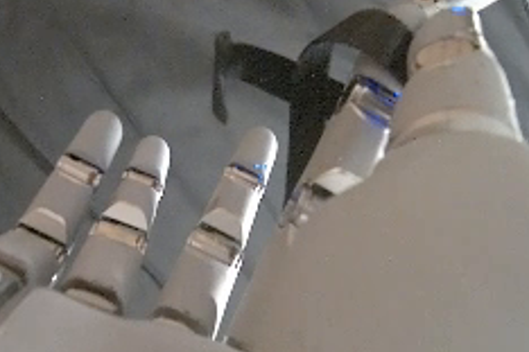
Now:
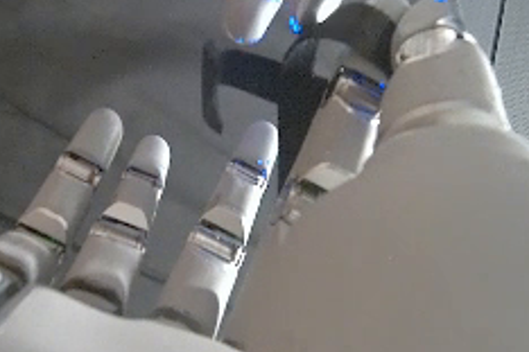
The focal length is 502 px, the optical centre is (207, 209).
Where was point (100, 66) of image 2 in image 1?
[186, 72]
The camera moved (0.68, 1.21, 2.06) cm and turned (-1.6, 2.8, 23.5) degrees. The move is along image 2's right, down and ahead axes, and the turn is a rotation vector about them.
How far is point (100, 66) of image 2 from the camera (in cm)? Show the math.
Match in image 1: (186, 72)
Lens distortion: small, but non-square pixels can throw off triangulation
Depth: about 59.5 cm
